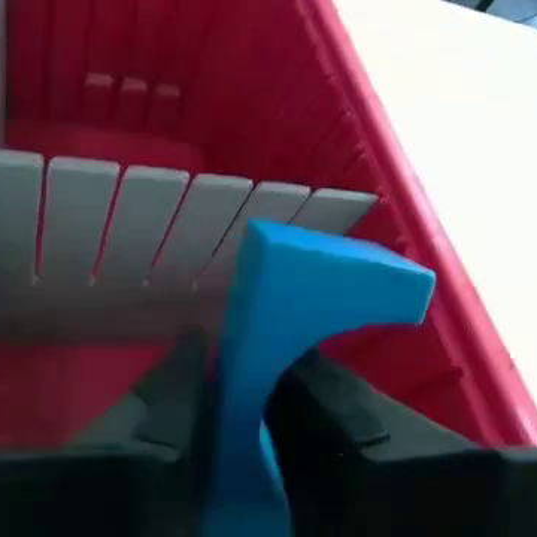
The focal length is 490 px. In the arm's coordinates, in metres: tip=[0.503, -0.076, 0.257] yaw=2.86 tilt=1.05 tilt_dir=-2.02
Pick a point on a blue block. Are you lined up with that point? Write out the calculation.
Blue block: at (297, 319)
Spot straight below the gripper: (245, 352)
Gap right in the picture ≈ -0.001 m
Gap up in the picture ≈ -0.010 m (as if seen from straight overhead; perspective puts the point's pixel above the landing spot)
Picture right, in the arm's axes = (cos(yaw), sin(yaw)) = (cos(2.86), sin(2.86)) = (-0.961, 0.278)
Picture up, in the arm's axes = (-sin(yaw), cos(yaw)) = (-0.278, -0.961)
Move = gap right × picture right + gap up × picture up = -0.001 × (-0.961, 0.278) + (-0.010) × (-0.278, -0.961) = (0.004, 0.009) m
Goal = tip + move = (0.503, -0.076) + (0.004, 0.009) = (0.507, -0.067) m
Length of the move = √(0.004² + 0.009²) = 0.010 m
Lined up (within 0.02 m)? 0.010 < 0.02, so yes
